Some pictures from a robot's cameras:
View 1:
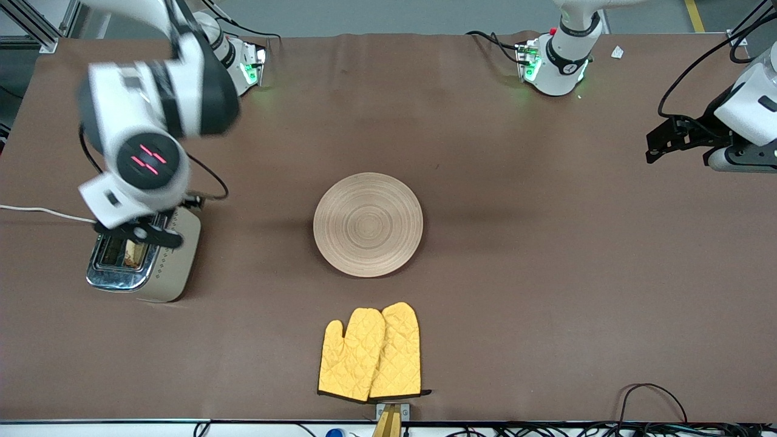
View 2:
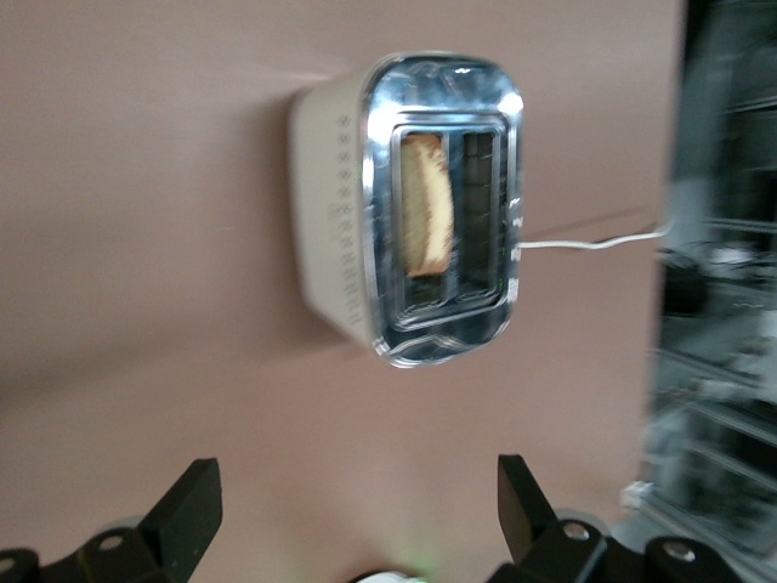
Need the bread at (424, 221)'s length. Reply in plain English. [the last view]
I'd say 110 mm.
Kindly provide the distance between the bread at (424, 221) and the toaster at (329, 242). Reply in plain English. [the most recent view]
About 100 mm, straight-line.
